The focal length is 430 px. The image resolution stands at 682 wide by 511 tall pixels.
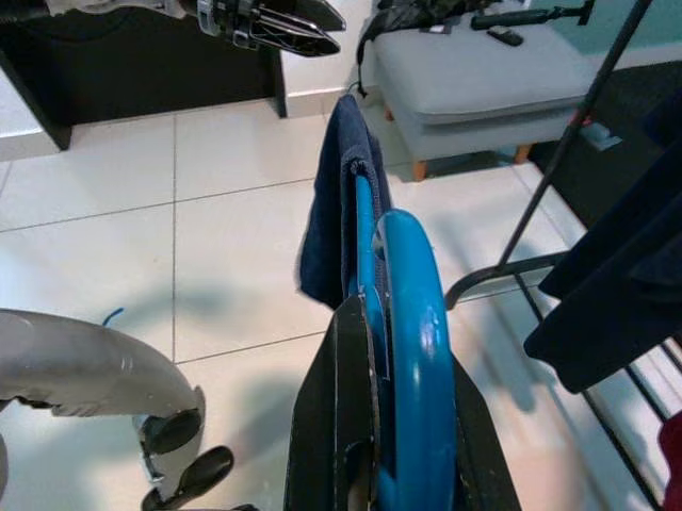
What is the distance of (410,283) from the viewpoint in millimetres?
73

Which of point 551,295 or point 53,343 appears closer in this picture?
point 53,343

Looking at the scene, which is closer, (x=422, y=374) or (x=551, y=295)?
(x=422, y=374)

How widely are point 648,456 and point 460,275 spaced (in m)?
0.523

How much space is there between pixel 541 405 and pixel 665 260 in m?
0.556

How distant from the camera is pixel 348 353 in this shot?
80mm

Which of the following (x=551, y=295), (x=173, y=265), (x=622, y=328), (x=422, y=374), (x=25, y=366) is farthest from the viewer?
(x=173, y=265)

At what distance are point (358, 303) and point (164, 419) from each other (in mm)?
614

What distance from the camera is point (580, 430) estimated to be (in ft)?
2.865

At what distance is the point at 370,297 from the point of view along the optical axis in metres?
0.100

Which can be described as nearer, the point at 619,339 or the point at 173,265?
the point at 619,339

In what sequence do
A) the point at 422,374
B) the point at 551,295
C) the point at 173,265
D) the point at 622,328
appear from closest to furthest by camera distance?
the point at 422,374 → the point at 622,328 → the point at 551,295 → the point at 173,265

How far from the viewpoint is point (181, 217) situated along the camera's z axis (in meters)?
1.234

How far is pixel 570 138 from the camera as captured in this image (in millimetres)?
683

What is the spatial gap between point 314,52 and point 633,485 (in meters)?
0.967

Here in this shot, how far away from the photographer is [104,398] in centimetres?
49.7

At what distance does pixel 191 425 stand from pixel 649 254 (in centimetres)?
64.1

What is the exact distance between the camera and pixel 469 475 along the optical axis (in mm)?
66

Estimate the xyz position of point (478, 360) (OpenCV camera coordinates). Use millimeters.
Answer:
(305, 248, 959)

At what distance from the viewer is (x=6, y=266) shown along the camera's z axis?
44.52 inches

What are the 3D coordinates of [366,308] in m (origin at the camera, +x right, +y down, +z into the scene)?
(0.005, 0.013, 0.094)

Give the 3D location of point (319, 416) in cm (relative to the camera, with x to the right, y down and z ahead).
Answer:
(-0.4, 2.8, 7.2)
